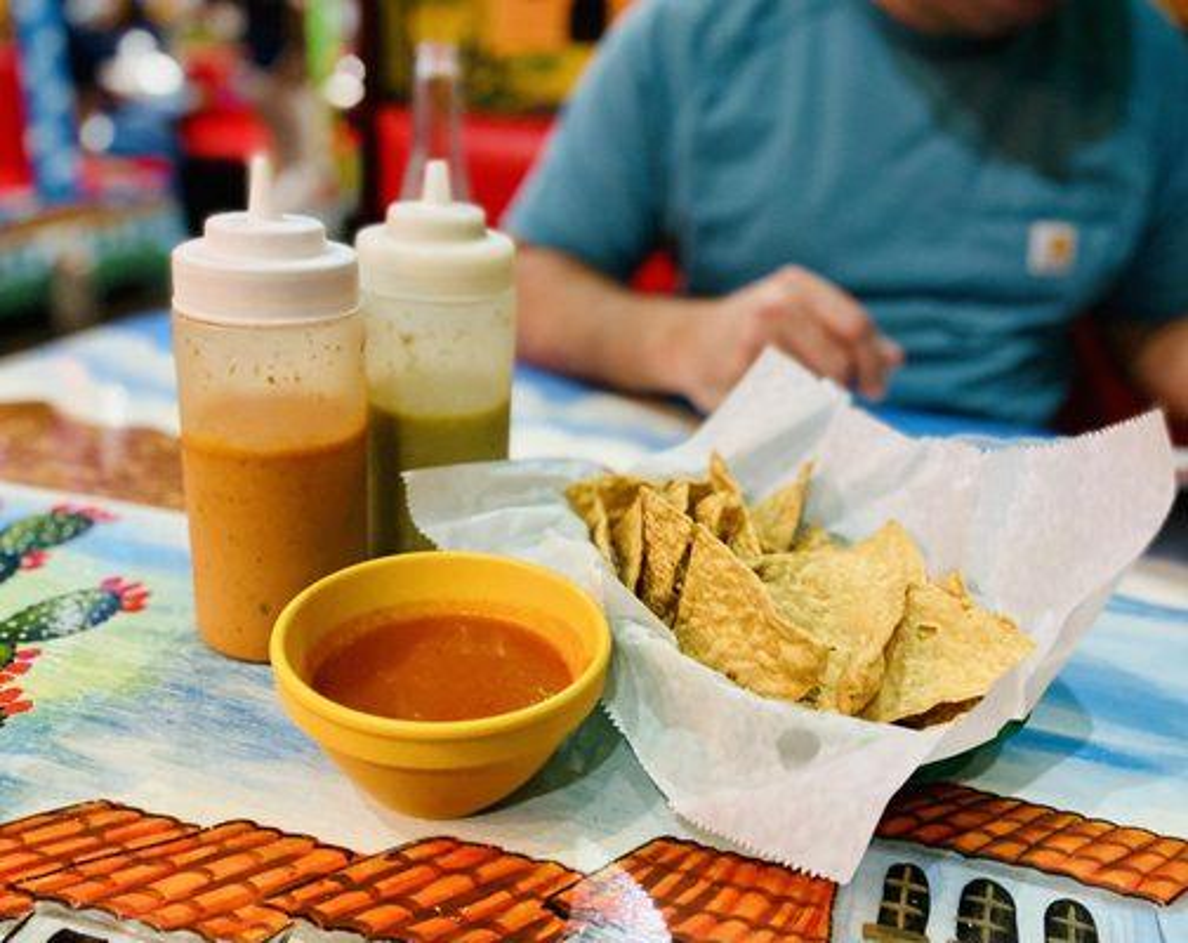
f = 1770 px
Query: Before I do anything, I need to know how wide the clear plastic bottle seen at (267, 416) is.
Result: About 7.0 cm
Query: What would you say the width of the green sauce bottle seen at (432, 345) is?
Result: About 5.8 cm
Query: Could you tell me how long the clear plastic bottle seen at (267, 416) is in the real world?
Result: About 18.8 cm
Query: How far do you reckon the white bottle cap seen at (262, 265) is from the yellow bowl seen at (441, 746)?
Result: About 19.0 cm
